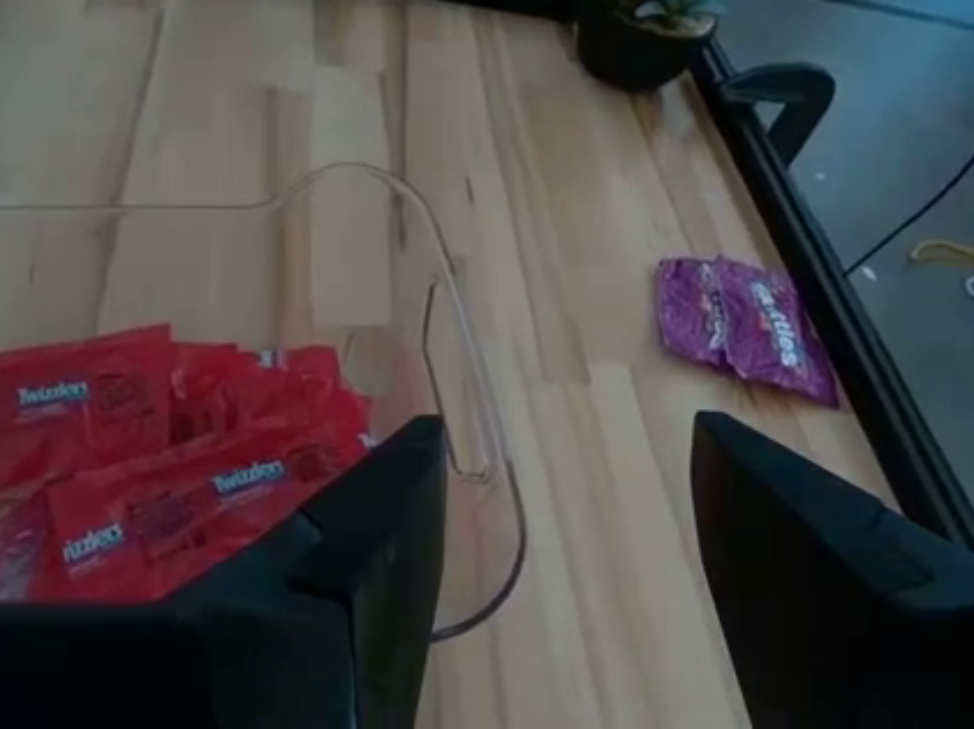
**Question:** The purple candy packet seen at [734, 322] — how wide is it in reality?
Options: 19 cm | 10 cm
**Answer:** 10 cm

**Question:** Depth estimate for the red packet seen at [15, 417], please.
Options: 28 cm | 52 cm
**Answer:** 28 cm

**Question:** How far does the camera sit from the purple candy packet seen at [734, 322]?
Options: 64 cm | 42 cm
**Answer:** 42 cm

